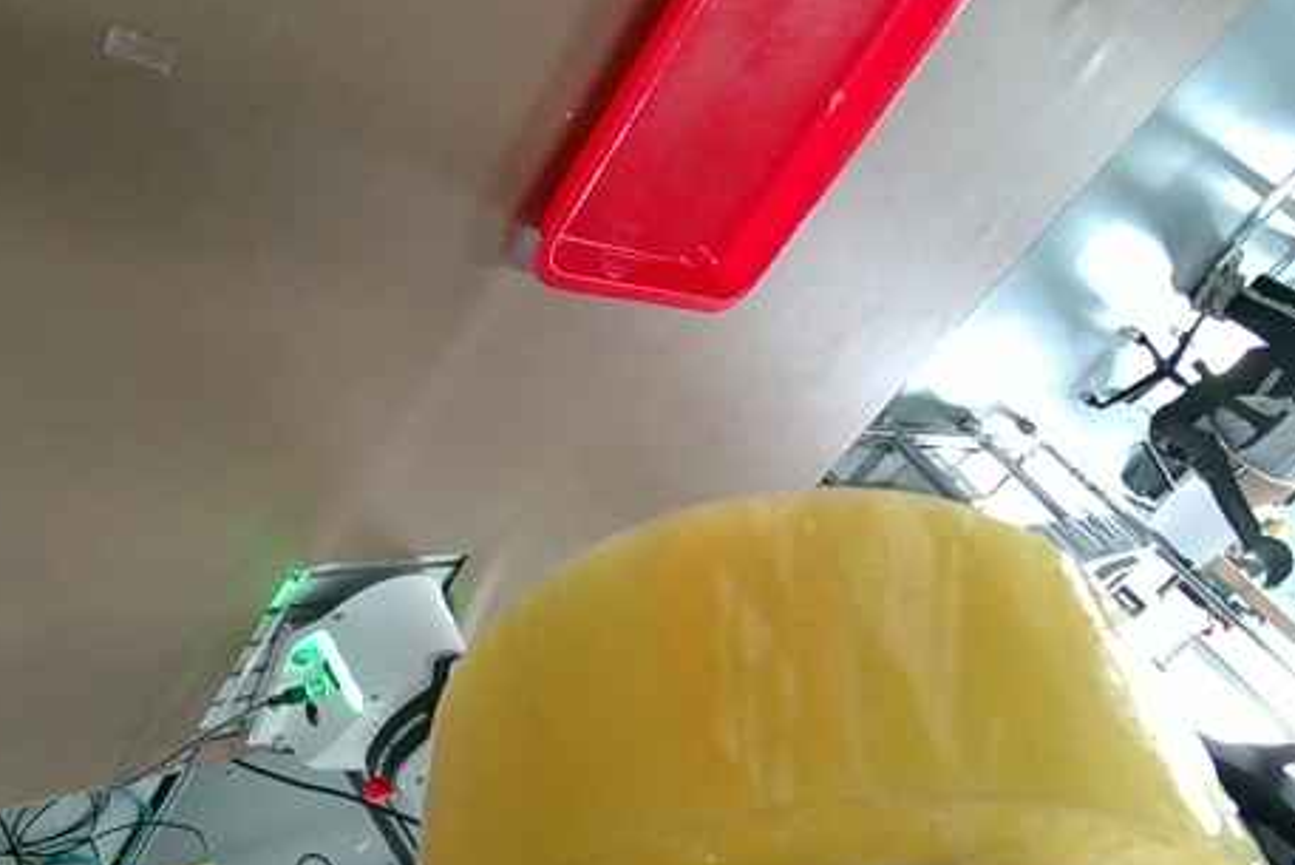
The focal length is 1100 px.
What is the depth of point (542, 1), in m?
0.611
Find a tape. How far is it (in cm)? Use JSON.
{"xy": [817, 769], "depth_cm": 10.6}
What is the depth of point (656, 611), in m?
0.126
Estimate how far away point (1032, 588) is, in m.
0.128
